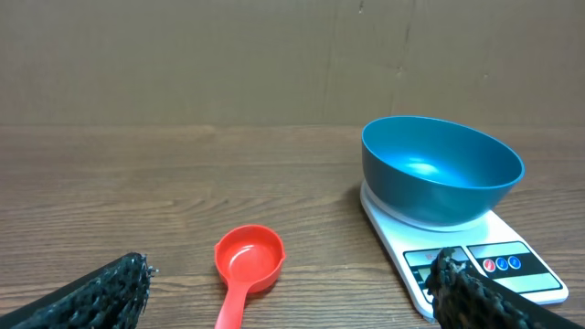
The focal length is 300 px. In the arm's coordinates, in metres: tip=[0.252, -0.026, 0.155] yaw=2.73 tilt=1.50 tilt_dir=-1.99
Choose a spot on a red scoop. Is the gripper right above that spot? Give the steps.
Red scoop: pixel (250, 256)
Going straight down, the gripper lands: below the image
Offset right in the image ≈ -0.032 m
Offset up in the image ≈ 0.149 m
Image right, in the arm's axes = (cos(yaw), sin(yaw)) = (cos(2.73), sin(2.73)) = (-0.916, 0.400)
Image up, in the arm's axes = (-sin(yaw), cos(yaw)) = (-0.400, -0.916)
Move = offset right × image right + offset up × image up = -0.032 × (-0.916, 0.400) + 0.149 × (-0.400, -0.916) = (-0.030, -0.149) m
Target = tip + move = (0.252, -0.026) + (-0.030, -0.149) = (0.222, -0.175) m
Length of the move = √((-0.030)² + (-0.149)²) = 0.152 m
Lined up (within 0.02 m)? 0.152 ≥ 0.02, so no
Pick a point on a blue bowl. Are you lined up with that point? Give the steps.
Blue bowl: pixel (441, 170)
Going straight down, the gripper lands: below the image
Offset right in the image ≈ 0.207 m
Offset up in the image ≈ 0.273 m
Image right, in the arm's axes = (cos(yaw), sin(yaw)) = (cos(2.73), sin(2.73)) = (-0.916, 0.400)
Image up, in the arm's axes = (-sin(yaw), cos(yaw)) = (-0.400, -0.916)
Move = offset right × image right + offset up × image up = 0.207 × (-0.916, 0.400) + 0.273 × (-0.400, -0.916) = (-0.299, -0.167) m
Target = tip + move = (0.252, -0.026) + (-0.299, -0.167) = (-0.047, -0.193) m
Length of the move = √((-0.299)² + (-0.167)²) = 0.342 m
Lined up (within 0.02 m)? 0.342 ≥ 0.02, so no
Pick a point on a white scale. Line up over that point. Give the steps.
White scale: pixel (488, 245)
Going straight down, the gripper lands: below the image
Offset right in the image ≈ 0.218 m
Offset up in the image ≈ 0.162 m
Image right, in the arm's axes = (cos(yaw), sin(yaw)) = (cos(2.73), sin(2.73)) = (-0.916, 0.400)
Image up, in the arm's axes = (-sin(yaw), cos(yaw)) = (-0.400, -0.916)
Move = offset right × image right + offset up × image up = 0.218 × (-0.916, 0.400) + 0.162 × (-0.400, -0.916) = (-0.264, -0.061) m
Target = tip + move = (0.252, -0.026) + (-0.264, -0.061) = (-0.012, -0.087) m
Length of the move = √((-0.264)² + (-0.061)²) = 0.271 m
Lined up before the move (within 0.02 m)? 0.271 ≥ 0.02, so no
